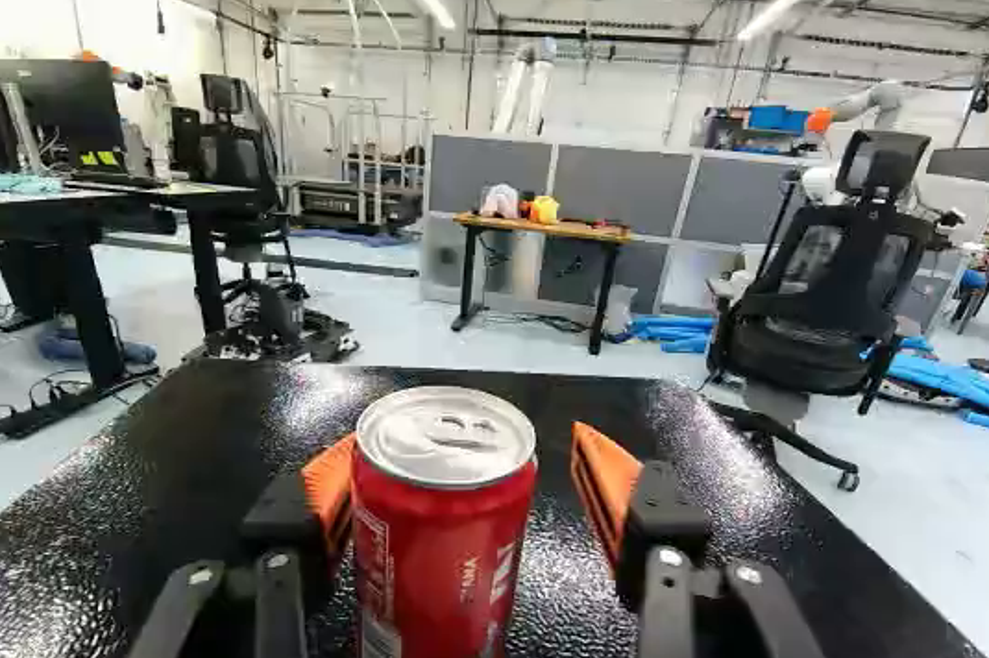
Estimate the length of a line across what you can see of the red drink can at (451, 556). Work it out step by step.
Actual span ≈ 5.4 cm
Edges: (355, 556), (520, 556)
Span in the image = 520 - 355 = 165 px
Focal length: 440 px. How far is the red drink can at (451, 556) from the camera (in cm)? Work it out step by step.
Depth = focal length × actual span / span in the image = 440 × 5.4 / 165 = 14.4 cm
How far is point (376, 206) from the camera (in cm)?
521.5
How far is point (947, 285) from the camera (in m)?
2.580
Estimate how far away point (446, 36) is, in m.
6.266
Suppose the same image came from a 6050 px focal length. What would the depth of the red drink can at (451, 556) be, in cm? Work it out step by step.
Depth = focal length × actual span / span in the image = 6050 × 5.4 / 165 = 198.0 cm
